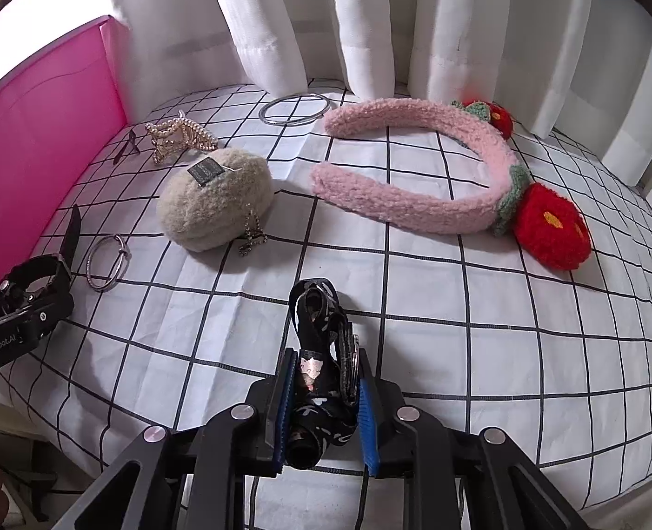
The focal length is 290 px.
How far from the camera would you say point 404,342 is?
0.132m

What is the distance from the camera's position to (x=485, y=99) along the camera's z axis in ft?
0.755

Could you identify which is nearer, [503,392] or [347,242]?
[503,392]

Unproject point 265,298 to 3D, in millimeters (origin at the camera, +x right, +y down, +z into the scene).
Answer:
(-32, 17, 146)

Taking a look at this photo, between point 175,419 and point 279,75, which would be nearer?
point 175,419

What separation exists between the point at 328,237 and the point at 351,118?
4.62 inches

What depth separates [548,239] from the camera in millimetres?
135

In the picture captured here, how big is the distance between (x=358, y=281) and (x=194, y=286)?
93mm

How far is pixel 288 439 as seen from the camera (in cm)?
7.7

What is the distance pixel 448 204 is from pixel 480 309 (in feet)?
0.196

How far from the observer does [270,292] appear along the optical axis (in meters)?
0.148

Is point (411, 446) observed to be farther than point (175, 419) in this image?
No

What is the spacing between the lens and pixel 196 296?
14.9cm

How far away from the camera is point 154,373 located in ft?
0.406

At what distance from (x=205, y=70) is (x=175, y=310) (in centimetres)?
35.8

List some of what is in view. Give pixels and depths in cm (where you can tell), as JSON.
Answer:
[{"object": "cream fluffy pouch", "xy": [216, 204], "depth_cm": 13.9}, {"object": "metal ring", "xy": [355, 357]}]

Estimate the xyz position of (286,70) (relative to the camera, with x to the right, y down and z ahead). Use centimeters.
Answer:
(-4.1, -20.7, 25.1)

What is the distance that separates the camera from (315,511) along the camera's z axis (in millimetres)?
88
